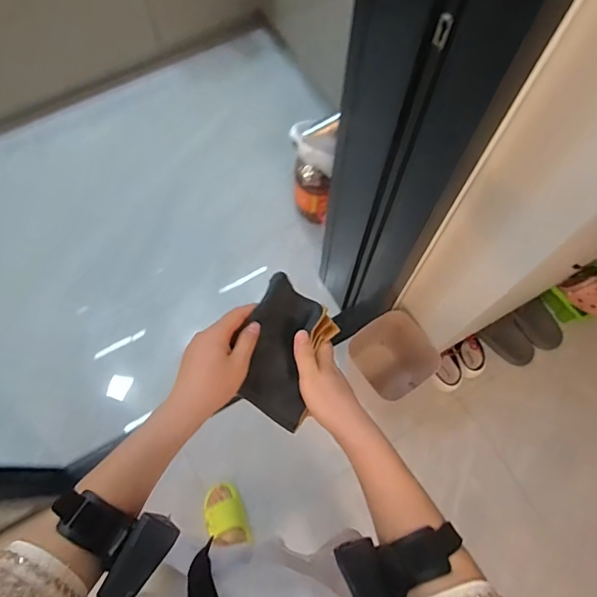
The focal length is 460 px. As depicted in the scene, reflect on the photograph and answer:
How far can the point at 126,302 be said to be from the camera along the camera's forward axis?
166.1 cm

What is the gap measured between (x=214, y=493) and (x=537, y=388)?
1.063 metres

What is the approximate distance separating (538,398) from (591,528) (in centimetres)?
41.4

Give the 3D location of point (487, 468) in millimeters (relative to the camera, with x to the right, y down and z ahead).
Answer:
(545, 489, 1318)

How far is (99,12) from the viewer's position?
61.91 inches

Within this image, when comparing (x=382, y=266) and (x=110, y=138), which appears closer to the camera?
(x=382, y=266)

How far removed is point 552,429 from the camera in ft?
4.836

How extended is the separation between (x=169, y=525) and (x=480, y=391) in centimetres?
130.2

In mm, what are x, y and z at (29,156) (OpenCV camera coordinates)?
(-995, -525, 1696)

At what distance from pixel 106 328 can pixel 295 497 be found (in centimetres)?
87.9

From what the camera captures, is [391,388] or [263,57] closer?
[391,388]

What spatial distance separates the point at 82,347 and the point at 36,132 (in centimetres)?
83.3

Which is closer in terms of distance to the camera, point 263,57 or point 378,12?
point 378,12

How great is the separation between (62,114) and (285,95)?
2.837 ft

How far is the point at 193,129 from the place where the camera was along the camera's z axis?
5.759 feet

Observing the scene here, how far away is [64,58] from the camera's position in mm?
1661

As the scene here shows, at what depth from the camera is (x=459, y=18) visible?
0.515m

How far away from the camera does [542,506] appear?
1.418m

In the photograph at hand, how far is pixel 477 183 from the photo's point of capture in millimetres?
767

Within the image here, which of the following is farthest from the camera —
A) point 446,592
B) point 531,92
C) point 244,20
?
point 244,20

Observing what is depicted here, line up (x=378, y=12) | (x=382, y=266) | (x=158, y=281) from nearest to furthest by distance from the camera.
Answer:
1. (x=378, y=12)
2. (x=382, y=266)
3. (x=158, y=281)

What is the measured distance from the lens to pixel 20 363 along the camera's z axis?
157.9cm

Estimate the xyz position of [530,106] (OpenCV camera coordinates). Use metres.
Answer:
(0.299, -0.248, 0.591)
